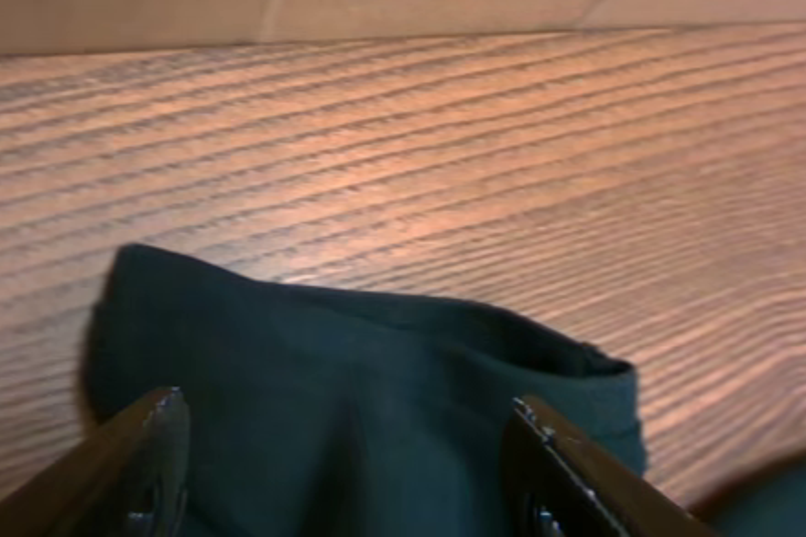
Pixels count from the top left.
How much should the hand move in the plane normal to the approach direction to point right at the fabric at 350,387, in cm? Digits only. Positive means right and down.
[0.1, 4.6]
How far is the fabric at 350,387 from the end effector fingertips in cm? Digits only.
7.4
